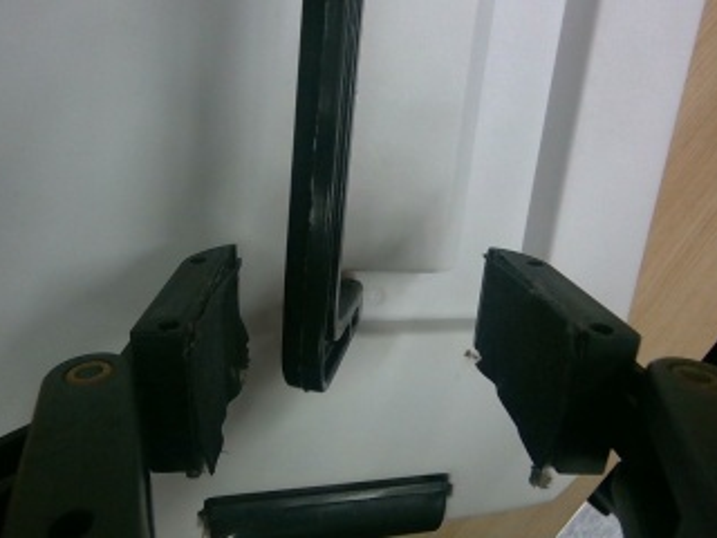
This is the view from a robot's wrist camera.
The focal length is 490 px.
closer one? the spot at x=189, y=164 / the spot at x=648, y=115 The spot at x=189, y=164.
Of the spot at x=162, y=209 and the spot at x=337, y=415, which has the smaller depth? The spot at x=162, y=209.
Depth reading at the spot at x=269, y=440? About 0.12 m.
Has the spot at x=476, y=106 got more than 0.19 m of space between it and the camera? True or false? False.
